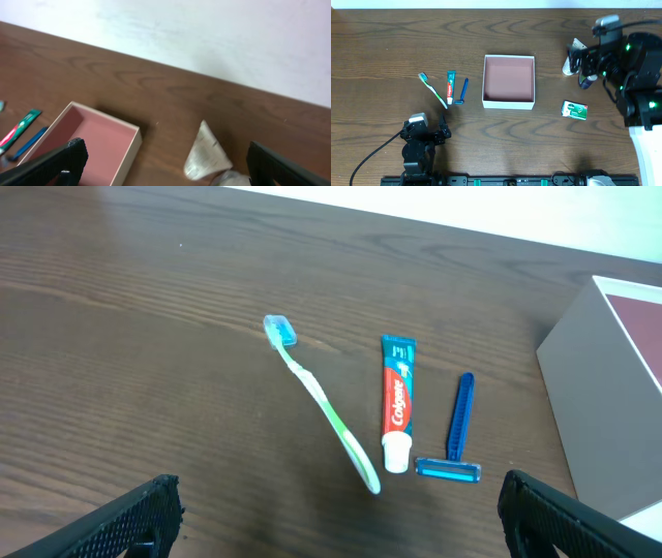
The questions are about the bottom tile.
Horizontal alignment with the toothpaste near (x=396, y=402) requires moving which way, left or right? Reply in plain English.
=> The lateral correction needed for the toothpaste near (x=396, y=402) is to the right.
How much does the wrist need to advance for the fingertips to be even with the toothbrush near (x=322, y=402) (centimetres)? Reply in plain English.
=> Along where the gripper points, the separation between its tips and the toothbrush near (x=322, y=402) is 16.4 cm.
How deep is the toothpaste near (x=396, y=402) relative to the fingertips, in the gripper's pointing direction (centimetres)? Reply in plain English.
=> The fingertips would draw level with the toothpaste near (x=396, y=402) after a forward move of 15.5 cm.
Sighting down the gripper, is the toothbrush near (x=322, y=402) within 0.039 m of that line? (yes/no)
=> no
